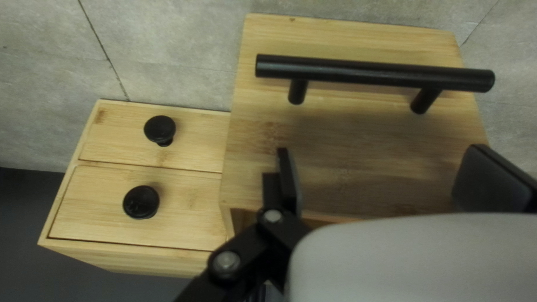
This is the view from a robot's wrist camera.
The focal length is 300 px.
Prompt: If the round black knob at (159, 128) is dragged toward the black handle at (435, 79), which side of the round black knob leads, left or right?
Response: Right

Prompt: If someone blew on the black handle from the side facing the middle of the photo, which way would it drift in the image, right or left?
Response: Right

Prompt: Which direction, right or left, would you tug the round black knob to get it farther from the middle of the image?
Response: Left

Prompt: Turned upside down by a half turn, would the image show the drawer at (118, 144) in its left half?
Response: No

